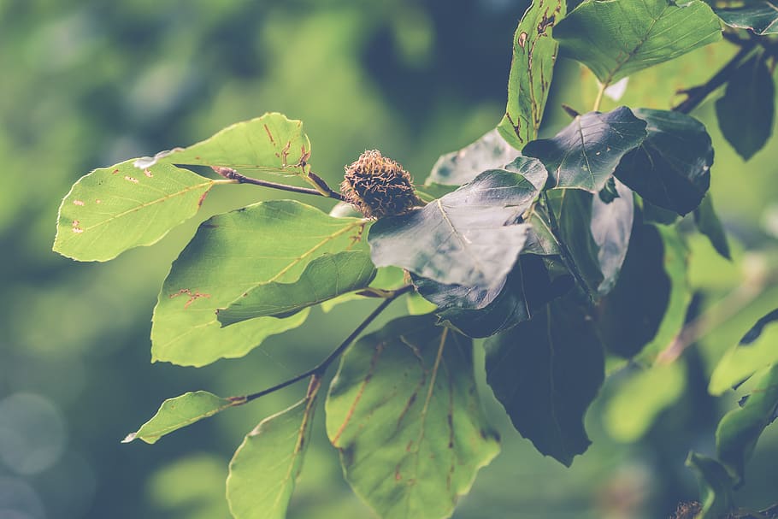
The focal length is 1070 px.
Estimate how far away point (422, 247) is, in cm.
25.4
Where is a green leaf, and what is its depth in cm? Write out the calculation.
Pixel: (238, 274)
Endpoints: (151, 349), (321, 212)
Apparent span = sqrt((321 - 151)^2 + (349 - 212)^2) = 218 px
Physical span ≈ 6.0 cm
Distance from the camera = focal length * physical span / apparent span = 1070 * 6.0 / 218 = 29.4 cm
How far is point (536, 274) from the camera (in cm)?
27.2
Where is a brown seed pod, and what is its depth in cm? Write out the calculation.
Pixel: (378, 186)
Endpoints: (345, 169), (415, 204)
Apparent span = sqrt((415 - 345)^2 + (204 - 169)^2) = 78 px
Physical span ≈ 2.1 cm
Distance from the camera = focal length * physical span / apparent span = 1070 * 2.1 / 78 = 28.8 cm
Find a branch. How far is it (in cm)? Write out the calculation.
Pixel: (335, 351)
Endpoints: (243, 403), (412, 288)
Apparent span = sqrt((412 - 243)^2 + (403 - 288)^2) = 204 px
Physical span ≈ 5.9 cm
Distance from the camera = focal length * physical span / apparent span = 1070 * 5.9 / 204 = 30.9 cm
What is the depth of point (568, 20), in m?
0.289
